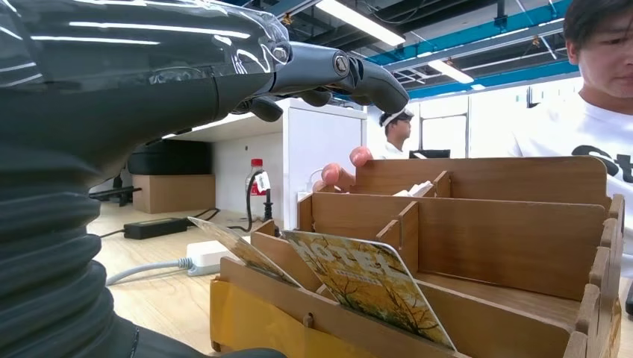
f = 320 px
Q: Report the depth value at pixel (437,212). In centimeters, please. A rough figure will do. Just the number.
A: 21
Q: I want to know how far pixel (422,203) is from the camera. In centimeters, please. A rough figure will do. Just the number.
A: 22
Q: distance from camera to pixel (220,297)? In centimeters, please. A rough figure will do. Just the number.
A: 21
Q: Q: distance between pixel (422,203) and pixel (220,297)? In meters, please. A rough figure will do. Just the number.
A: 0.15
